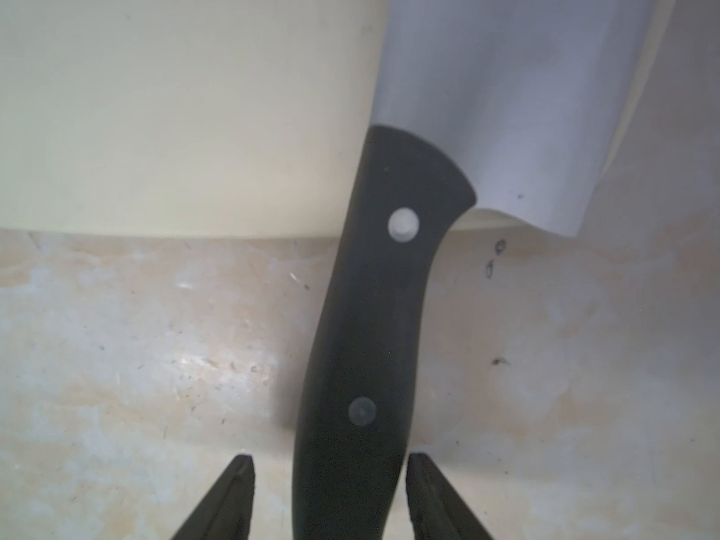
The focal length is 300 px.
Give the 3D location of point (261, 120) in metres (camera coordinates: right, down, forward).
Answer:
(-0.028, -0.039, 0.085)

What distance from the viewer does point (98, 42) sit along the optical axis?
78 mm

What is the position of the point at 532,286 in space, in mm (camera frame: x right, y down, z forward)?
(53, 5, 99)

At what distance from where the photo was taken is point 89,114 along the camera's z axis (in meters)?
0.081

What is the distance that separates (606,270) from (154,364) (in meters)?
0.150

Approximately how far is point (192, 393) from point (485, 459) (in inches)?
4.18

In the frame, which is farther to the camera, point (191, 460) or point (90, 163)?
point (191, 460)

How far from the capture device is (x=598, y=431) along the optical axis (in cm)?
11.0

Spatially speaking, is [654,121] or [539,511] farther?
[539,511]

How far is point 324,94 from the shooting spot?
0.084 metres

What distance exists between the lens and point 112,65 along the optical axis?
0.260 ft

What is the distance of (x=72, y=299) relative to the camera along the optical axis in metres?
0.093

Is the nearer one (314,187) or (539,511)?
(314,187)

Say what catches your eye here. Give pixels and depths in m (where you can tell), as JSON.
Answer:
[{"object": "cutting board", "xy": [136, 117], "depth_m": 0.082}, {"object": "knife", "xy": [510, 93]}]

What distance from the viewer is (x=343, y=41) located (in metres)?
0.082

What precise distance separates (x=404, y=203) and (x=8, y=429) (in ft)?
0.537

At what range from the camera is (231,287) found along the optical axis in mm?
94
